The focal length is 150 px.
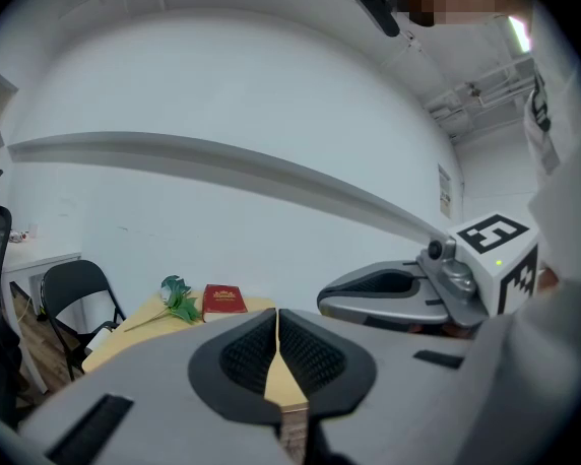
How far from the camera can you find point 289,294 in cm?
91.9

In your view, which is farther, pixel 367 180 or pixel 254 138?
pixel 367 180

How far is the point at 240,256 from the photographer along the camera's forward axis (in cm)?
81.2

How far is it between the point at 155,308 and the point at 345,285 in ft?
2.340

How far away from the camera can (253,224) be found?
0.829 meters

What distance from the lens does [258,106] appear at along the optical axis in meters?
0.647

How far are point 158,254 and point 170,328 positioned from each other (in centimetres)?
46.6

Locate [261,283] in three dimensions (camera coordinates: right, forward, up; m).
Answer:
(-0.167, 0.857, -0.302)

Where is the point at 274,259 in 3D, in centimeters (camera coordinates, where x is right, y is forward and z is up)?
(-9.1, 87.7, -15.7)

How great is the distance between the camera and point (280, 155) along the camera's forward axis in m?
0.699

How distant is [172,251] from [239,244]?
1.240ft

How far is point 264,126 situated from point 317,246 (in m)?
0.744

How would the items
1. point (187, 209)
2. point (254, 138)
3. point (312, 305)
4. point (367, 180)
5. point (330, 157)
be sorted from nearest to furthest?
point (254, 138), point (187, 209), point (330, 157), point (367, 180), point (312, 305)

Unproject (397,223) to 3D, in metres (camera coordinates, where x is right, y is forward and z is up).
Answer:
(0.959, 1.236, 0.077)

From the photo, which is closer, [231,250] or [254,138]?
[254,138]

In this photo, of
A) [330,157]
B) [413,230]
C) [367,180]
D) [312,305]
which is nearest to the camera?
[330,157]

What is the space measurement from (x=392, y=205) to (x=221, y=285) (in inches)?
48.84

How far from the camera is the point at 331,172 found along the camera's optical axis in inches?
31.25

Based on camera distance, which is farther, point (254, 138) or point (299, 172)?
point (299, 172)

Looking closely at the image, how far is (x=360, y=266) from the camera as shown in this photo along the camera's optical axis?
1.097 metres

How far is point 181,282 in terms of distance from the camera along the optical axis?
650mm

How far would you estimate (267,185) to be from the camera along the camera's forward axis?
846 mm

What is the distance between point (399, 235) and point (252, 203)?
4.237ft
